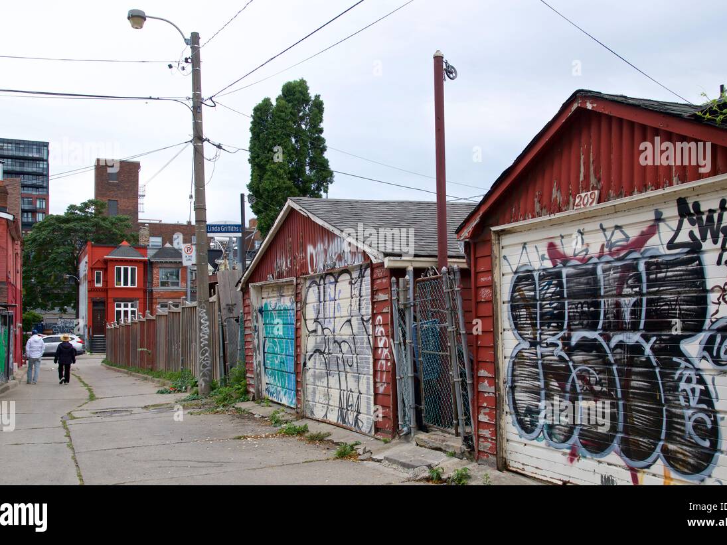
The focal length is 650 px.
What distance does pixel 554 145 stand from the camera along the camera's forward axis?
264 inches

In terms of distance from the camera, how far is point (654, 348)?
553cm

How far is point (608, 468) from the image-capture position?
601 centimetres

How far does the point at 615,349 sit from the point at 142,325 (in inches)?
893

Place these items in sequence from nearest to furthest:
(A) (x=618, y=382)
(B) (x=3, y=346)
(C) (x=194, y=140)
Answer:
(A) (x=618, y=382)
(C) (x=194, y=140)
(B) (x=3, y=346)

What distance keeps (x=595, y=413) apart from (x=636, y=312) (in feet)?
3.55

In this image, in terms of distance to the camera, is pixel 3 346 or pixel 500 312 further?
pixel 3 346

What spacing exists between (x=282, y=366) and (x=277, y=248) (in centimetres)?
245

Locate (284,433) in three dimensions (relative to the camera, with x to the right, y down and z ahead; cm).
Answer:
(-134, 274, 1114)

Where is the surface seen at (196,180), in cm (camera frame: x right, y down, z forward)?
(-404, -224, 1600)

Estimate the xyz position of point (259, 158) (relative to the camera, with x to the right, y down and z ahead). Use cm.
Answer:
(-489, -540, 3107)

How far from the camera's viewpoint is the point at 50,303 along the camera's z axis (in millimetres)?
62951

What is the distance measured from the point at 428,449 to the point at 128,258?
49.8 metres

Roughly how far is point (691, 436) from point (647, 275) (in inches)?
53.8

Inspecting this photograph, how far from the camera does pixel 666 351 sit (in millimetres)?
5424

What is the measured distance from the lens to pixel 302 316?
12.3m

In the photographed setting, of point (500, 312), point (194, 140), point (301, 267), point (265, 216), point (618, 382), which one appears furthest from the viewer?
point (265, 216)

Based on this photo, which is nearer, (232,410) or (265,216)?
(232,410)

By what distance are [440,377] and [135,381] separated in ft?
56.0

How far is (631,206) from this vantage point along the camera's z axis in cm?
580

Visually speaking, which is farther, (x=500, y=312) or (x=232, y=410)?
(x=232, y=410)

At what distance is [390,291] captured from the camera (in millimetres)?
9353

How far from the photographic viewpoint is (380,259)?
9.26 m
